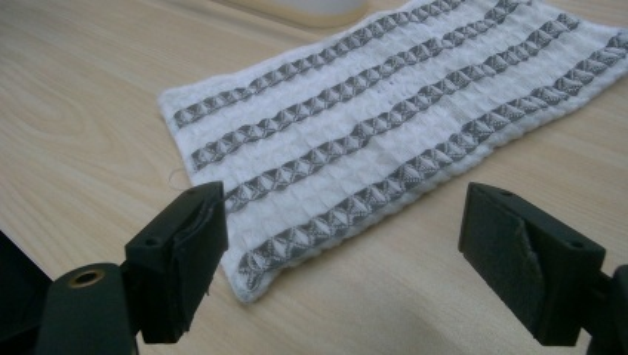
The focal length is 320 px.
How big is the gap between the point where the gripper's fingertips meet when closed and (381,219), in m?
0.044

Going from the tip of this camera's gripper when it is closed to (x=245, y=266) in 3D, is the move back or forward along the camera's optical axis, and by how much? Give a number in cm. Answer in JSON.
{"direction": "forward", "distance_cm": 2.5}

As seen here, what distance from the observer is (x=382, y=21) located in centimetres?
23.7

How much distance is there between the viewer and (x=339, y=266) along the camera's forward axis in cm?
13.8

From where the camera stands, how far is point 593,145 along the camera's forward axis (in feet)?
0.531

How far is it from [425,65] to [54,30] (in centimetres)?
30.7

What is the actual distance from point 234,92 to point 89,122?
0.310ft

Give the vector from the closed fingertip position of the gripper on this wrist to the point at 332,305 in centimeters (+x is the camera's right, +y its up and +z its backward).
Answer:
(-0.1, -4.5, -1.7)

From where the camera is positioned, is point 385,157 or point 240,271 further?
point 385,157

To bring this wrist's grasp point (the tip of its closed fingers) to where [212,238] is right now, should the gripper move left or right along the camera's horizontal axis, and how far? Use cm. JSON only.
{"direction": "left", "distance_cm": 3.5}

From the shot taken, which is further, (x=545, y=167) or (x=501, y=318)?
(x=545, y=167)

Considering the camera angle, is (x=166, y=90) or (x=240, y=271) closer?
(x=240, y=271)

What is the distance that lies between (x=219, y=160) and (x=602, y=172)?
0.190 m

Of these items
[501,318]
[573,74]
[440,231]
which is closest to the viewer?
[501,318]

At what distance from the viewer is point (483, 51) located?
211 millimetres

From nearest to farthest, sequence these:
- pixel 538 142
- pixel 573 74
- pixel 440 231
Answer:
pixel 440 231
pixel 538 142
pixel 573 74

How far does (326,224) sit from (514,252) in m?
0.081

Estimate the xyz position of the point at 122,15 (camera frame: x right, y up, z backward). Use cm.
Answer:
(-16.8, 14.2, -28.0)

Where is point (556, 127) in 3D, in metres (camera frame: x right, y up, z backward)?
(0.130, 0.026, -0.171)

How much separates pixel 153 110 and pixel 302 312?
15.8 cm

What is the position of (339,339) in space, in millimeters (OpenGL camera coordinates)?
(10, -62, -122)

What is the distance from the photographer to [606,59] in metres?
0.196

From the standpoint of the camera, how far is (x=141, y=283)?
0.064 m

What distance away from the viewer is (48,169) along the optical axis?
184mm

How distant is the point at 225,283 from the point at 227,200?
0.040 metres

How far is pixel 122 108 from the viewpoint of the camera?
0.209 metres

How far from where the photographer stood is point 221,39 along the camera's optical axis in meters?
0.246
